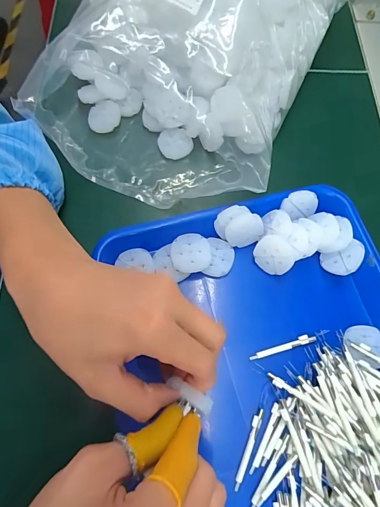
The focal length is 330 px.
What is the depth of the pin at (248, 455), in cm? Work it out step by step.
Edge pixels: (260, 409), (235, 491)
Actual size ≈ 6.6 cm
Size in pixels = √((260 - 235)² + (491 - 409)²) = 86 px
Depth = focal length × actual size / size in pixels = 330 × 6.6 / 86 = 25.3 cm
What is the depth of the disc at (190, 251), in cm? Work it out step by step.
Edge pixels: (170, 254), (211, 254)
Actual size ≈ 3.7 cm
Size in pixels = 211 - 170 = 41 px
Depth = focal length × actual size / size in pixels = 330 × 3.7 / 41 = 29.8 cm
